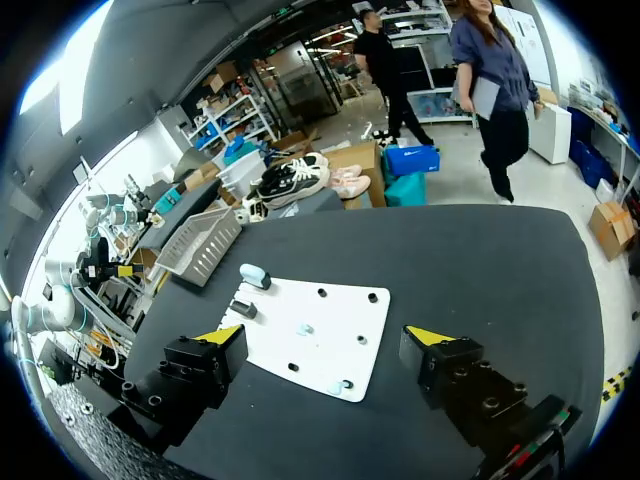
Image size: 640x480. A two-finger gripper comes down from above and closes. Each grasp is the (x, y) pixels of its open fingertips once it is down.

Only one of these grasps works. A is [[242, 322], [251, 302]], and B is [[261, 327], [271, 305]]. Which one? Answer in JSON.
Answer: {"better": "A", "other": "misses"}

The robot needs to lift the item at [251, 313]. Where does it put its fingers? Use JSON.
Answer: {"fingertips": [[236, 324], [257, 299]]}

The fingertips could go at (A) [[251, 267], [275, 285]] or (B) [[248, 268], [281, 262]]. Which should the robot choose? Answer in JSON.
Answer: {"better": "A", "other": "slips"}

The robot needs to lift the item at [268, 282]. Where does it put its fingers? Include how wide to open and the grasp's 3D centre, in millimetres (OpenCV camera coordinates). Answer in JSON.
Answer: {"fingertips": [[253, 293], [262, 266]], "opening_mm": 60, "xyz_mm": [-123, 52, 374]}

